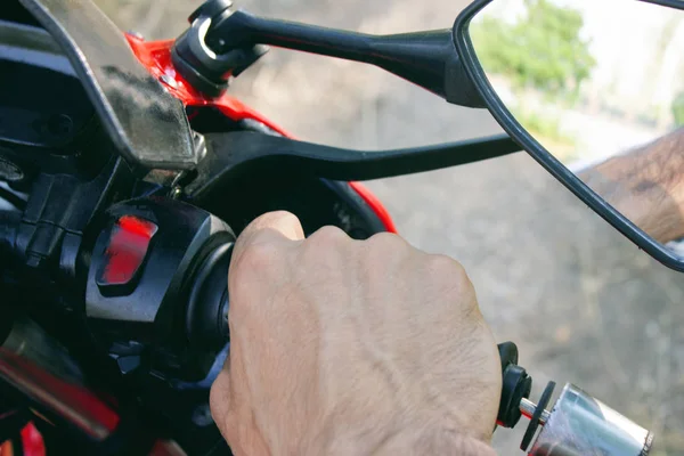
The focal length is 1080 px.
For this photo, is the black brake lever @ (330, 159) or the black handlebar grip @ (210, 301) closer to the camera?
the black handlebar grip
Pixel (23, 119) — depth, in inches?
15.8 inches
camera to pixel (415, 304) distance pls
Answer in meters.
0.356 meters
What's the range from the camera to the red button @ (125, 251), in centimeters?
38.1 centimeters
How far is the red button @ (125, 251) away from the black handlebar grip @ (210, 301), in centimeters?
3.5 centimeters
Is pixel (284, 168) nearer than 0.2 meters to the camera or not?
nope
